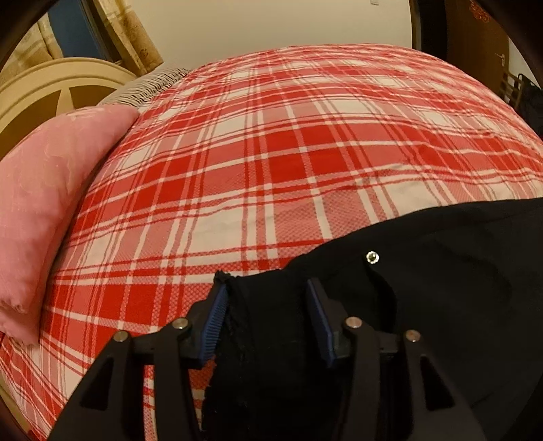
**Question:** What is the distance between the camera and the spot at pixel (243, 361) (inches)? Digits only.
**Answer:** 3.4

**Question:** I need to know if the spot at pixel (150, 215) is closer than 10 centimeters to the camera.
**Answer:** no

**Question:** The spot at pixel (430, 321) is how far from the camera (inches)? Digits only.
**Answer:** 2.9

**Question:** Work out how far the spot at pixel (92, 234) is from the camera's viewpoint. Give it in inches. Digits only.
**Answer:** 7.9

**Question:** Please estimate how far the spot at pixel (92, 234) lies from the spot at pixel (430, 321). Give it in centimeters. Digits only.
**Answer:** 33.8

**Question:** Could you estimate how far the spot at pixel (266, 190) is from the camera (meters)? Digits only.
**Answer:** 0.173

